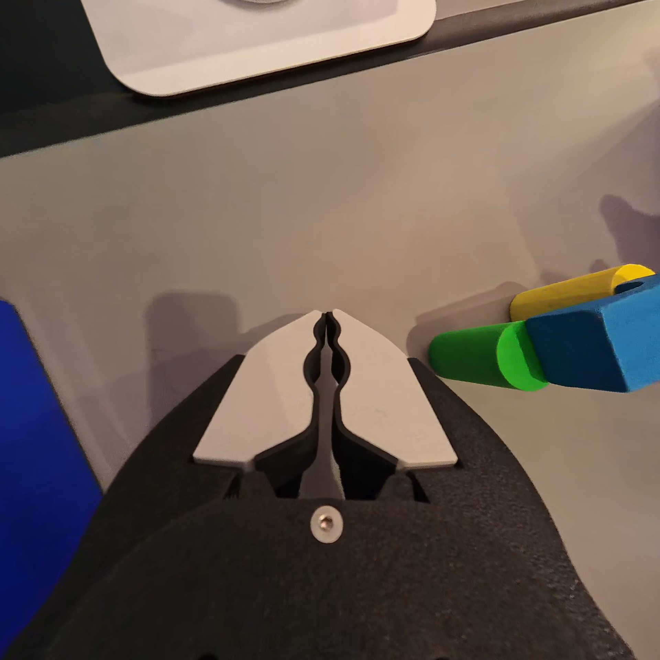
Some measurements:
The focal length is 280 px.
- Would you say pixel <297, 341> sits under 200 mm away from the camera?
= Yes.
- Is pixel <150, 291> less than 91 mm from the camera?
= No.
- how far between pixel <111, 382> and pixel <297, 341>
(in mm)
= 122
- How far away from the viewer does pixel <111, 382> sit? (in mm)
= 153
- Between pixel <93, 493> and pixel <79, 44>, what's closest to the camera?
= pixel <93, 493>
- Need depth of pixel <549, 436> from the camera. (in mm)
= 185
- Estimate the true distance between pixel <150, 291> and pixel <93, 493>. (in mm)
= 109
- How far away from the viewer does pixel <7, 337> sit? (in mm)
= 134
